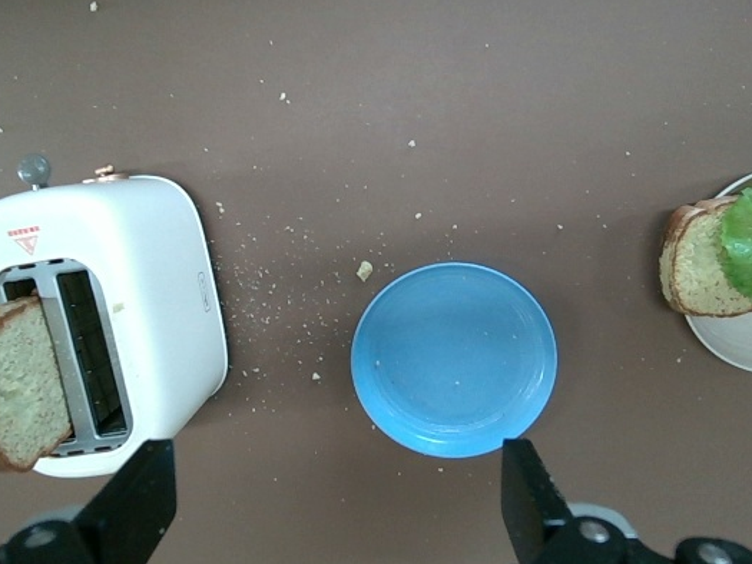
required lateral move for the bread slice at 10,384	left
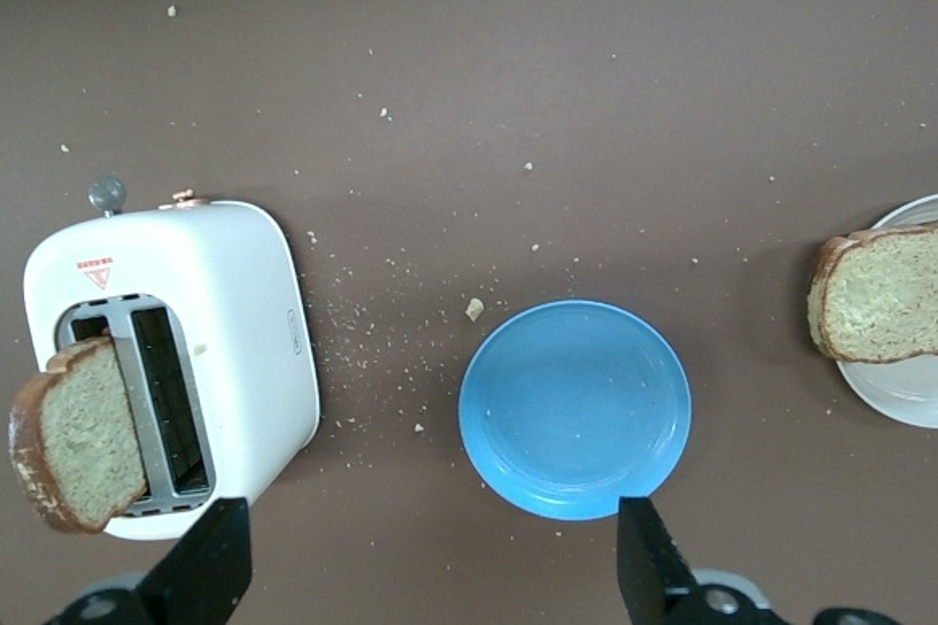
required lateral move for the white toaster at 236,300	left
